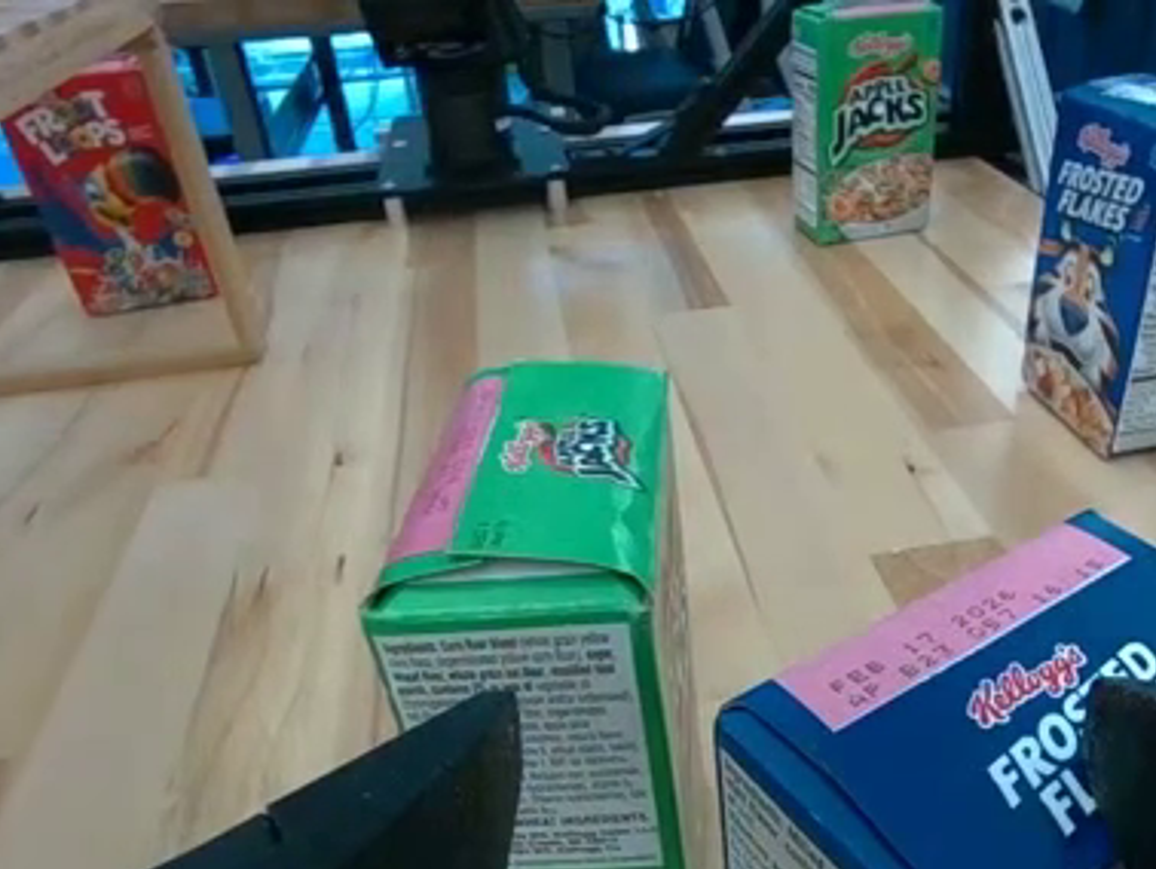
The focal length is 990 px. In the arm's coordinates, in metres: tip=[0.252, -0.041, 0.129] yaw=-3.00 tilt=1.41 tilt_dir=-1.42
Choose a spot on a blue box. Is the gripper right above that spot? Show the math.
Blue box: at (1035, 797)
Spot straight below the gripper: (798, 755)
Error right in the picture ≈ 0.025 m
Error up in the picture ≈ -0.007 m
Picture right, in the arm's axes = (cos(yaw), sin(yaw)) = (cos(-3.00), sin(-3.00)) = (-0.990, -0.141)
Picture up, in the arm's axes = (-sin(yaw), cos(yaw)) = (0.141, -0.990)
Move = error right × picture right + error up × picture up = 0.025 × (-0.990, -0.141) + (-0.007) × (0.141, -0.990) = (-0.026, 0.003) m
Goal = tip + move = (0.252, -0.041) + (-0.026, 0.003) = (0.226, -0.038) m
Distance to move = √((-0.026)² + 0.003²) = 0.026 m
Lined up (within 0.02 m)? 0.026 ≥ 0.02, so no
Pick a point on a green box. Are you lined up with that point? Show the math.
Green box: at (536, 677)
Spot straight below the gripper: (798, 755)
Error right in the picture ≈ -0.037 m
Error up in the picture ≈ 0.037 m
Picture right, in the arm's axes = (cos(yaw), sin(yaw)) = (cos(-3.00), sin(-3.00)) = (-0.990, -0.141)
Picture up, in the arm's axes = (-sin(yaw), cos(yaw)) = (0.141, -0.990)
Move = error right × picture right + error up × picture up = -0.037 × (-0.990, -0.141) + 0.037 × (0.141, -0.990) = (0.042, -0.031) m
Goal = tip + move = (0.252, -0.041) + (0.042, -0.031) = (0.294, -0.072) m
Distance to move = √(0.042² + (-0.031)²) = 0.052 m
Lined up (within 0.02 m)? 0.052 ≥ 0.02, so no
